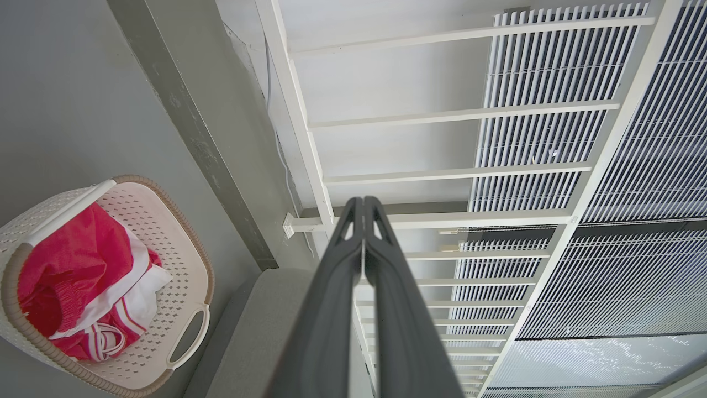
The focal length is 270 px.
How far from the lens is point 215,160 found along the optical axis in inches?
26.42

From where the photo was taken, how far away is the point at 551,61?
68.6cm

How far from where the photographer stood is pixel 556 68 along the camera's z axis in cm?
69.3

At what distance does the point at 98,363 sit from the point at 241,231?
47.2 cm

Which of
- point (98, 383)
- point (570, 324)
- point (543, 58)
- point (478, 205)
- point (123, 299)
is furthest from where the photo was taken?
point (570, 324)

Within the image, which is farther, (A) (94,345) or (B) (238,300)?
(B) (238,300)

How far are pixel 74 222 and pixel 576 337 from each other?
216.6cm

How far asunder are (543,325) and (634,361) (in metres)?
0.873

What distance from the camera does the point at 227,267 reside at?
2.532ft

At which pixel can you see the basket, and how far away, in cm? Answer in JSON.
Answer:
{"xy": [183, 260], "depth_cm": 48.7}

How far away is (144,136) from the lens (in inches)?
21.12

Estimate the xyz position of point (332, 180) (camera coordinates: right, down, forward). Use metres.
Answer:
(-0.063, -0.030, 0.876)

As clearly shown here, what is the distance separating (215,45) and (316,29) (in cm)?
29.8

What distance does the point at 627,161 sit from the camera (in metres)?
0.863

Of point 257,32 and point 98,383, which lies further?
point 257,32

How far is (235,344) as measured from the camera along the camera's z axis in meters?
0.595

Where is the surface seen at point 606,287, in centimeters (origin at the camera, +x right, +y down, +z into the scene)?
(118.4, 45.3, 118.8)

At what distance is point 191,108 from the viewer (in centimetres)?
58.6
